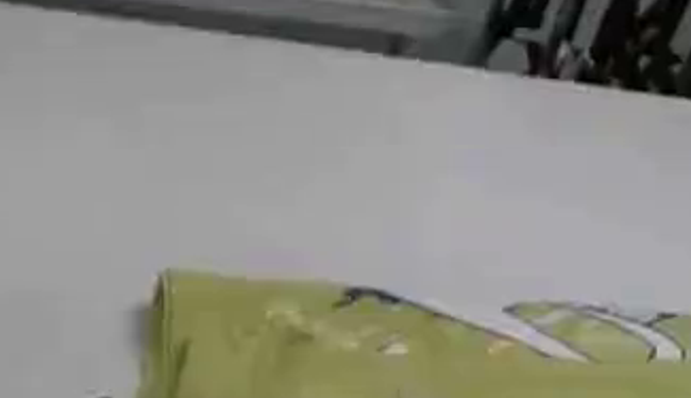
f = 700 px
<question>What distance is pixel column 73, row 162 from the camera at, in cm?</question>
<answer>36.1 cm.</answer>
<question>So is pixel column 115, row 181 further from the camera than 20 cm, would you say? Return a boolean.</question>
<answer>True</answer>
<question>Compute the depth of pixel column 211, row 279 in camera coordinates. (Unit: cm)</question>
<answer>28.2 cm.</answer>
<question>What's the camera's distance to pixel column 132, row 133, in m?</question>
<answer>0.406 m.</answer>
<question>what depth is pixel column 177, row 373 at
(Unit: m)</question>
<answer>0.236 m.</answer>
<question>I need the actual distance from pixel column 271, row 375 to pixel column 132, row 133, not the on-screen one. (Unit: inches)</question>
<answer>8.6 in.</answer>
